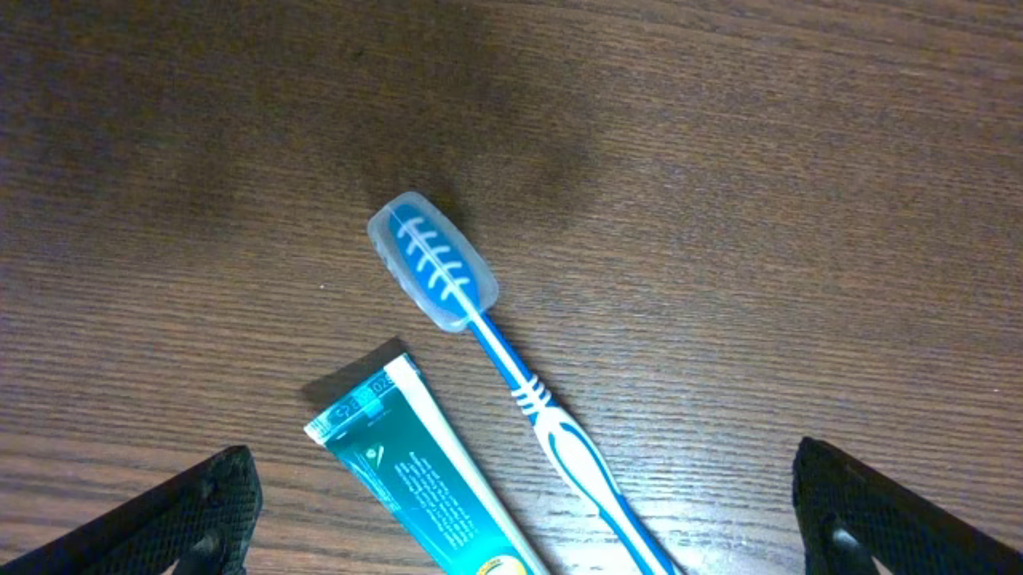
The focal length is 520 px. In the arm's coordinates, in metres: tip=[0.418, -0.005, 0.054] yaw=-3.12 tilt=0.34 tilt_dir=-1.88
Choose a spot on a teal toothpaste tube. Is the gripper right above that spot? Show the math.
Teal toothpaste tube: at (386, 432)
Going straight down, the gripper lands at: (483, 380)
Offset right in the picture ≈ -0.027 m
Offset up in the picture ≈ -0.011 m
Picture right, in the arm's axes = (cos(yaw), sin(yaw)) = (cos(-3.12), sin(-3.12)) = (-1.000, -0.022)
Picture up, in the arm's axes = (-sin(yaw), cos(yaw)) = (0.022, -1.000)
Move = offset right * picture right + offset up * picture up = -0.027 * (-1.000, -0.022) + (-0.011) * (0.022, -1.000) = (0.027, 0.012) m
New position = tip + move = (0.418, -0.005) + (0.027, 0.012) = (0.445, 0.007) m
Distance to move = sqrt(0.027^2 + 0.012^2) = 0.030 m
Lined up (within 0.02 m)? 0.030 >= 0.02, so no
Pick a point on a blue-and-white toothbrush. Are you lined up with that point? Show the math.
Blue-and-white toothbrush: at (438, 269)
Going straight down, the gripper lands at: (483, 380)
Offset right in the picture ≈ -0.012 m
Offset up in the picture ≈ 0.035 m
Picture right, in the arm's axes = (cos(yaw), sin(yaw)) = (cos(-3.12), sin(-3.12)) = (-1.000, -0.022)
Picture up, in the arm's axes = (-sin(yaw), cos(yaw)) = (0.022, -1.000)
Move = offset right * picture right + offset up * picture up = -0.012 * (-1.000, -0.022) + 0.035 * (0.022, -1.000) = (0.013, -0.035) m
New position = tip + move = (0.418, -0.005) + (0.013, -0.035) = (0.431, -0.040) m
Distance to move = sqrt(0.013^2 + (-0.035)^2) = 0.037 m
Lined up (within 0.02 m)? 0.037 >= 0.02, so no
